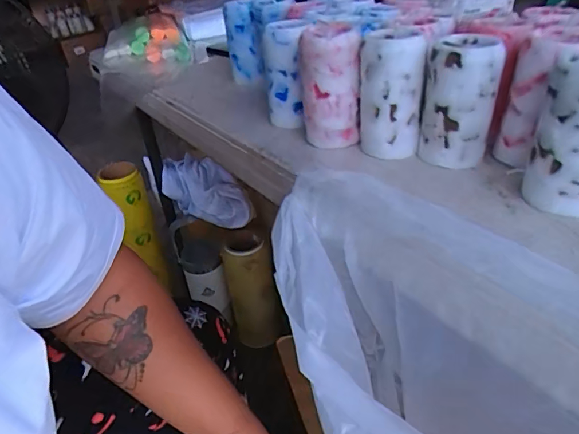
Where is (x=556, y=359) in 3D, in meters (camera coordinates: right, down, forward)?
(0.135, 0.072, 0.220)

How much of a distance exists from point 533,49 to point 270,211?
734 mm

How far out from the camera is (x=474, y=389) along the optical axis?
0.281 metres

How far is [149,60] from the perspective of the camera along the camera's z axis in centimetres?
69.5

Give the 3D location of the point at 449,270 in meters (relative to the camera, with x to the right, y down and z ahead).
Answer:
(0.095, 0.032, 0.259)

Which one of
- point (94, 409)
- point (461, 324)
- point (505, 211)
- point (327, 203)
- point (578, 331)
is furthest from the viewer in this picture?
point (94, 409)

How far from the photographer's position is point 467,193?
31.8 centimetres

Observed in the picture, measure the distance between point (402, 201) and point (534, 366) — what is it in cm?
13.4

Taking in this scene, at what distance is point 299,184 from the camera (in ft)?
1.199

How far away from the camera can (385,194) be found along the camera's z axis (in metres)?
0.328

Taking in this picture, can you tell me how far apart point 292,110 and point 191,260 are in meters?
0.655

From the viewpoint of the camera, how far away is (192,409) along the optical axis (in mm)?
360

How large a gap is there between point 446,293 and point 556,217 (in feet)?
0.308

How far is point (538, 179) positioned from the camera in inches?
11.37

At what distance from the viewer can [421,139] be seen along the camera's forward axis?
1.197 feet

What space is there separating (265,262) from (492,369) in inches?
29.33

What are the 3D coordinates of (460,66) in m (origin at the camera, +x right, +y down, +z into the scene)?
(0.120, -0.106, 0.307)

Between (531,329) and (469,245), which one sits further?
(469,245)

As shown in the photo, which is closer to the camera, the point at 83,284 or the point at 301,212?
the point at 83,284

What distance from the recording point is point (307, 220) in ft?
1.132

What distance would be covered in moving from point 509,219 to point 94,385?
407 mm

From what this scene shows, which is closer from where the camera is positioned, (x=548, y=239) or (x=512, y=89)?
(x=548, y=239)

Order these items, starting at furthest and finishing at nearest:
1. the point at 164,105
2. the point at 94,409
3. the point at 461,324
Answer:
the point at 164,105 > the point at 94,409 > the point at 461,324
